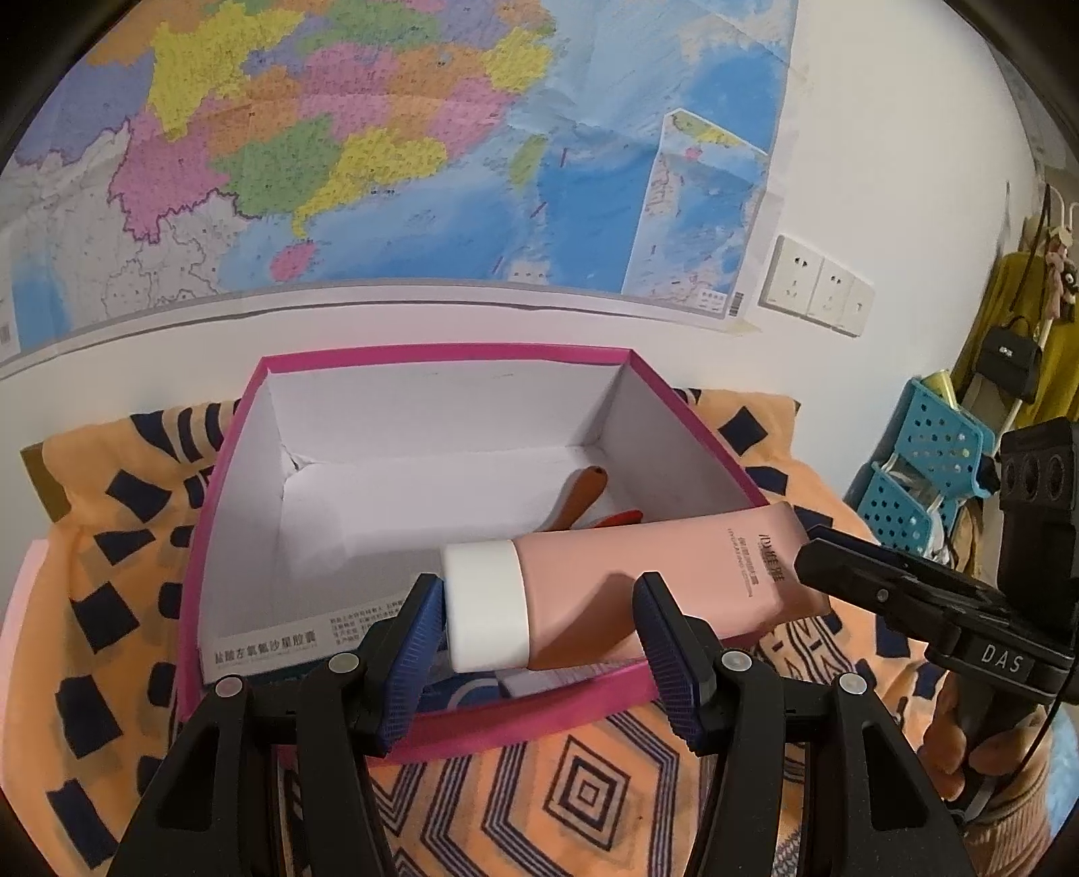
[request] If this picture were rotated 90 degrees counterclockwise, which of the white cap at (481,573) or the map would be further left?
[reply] the map
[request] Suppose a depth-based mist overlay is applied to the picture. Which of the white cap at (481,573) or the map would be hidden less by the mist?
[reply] the white cap
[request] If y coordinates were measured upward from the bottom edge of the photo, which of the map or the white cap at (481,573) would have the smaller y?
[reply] the white cap
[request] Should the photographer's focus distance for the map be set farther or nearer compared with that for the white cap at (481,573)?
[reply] farther
